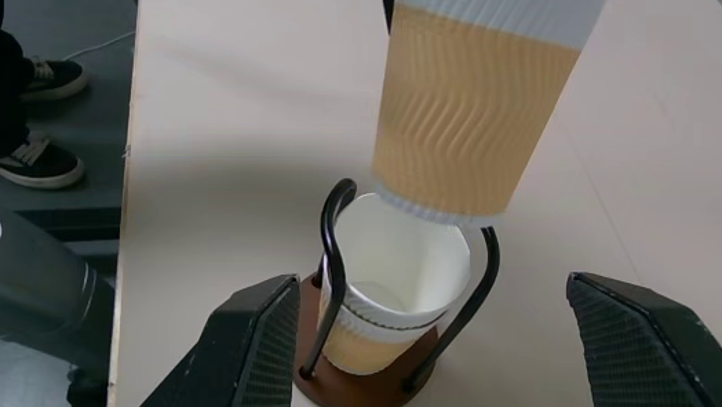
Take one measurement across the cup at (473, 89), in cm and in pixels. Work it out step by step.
Real span ≈ 6.0 cm
Endpoints: (387, 65), (552, 111)
Span in the image = √((552 − 387)² + (111 − 65)²) = 171 px
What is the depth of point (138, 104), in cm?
42.0
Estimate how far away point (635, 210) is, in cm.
48.7
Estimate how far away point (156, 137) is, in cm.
40.7
